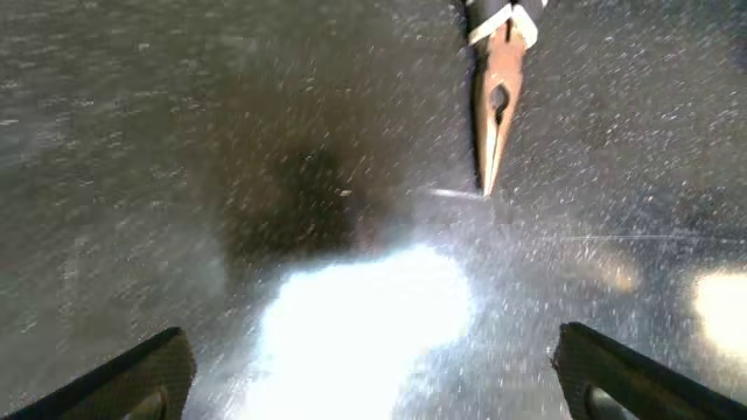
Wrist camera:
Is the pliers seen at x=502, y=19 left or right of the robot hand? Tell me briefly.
Right for the pliers seen at x=502, y=19.
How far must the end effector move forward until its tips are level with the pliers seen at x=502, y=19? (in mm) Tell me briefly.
Roughly 118 mm.
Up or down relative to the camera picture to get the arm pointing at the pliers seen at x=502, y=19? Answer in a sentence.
Head up to aim at the pliers seen at x=502, y=19.
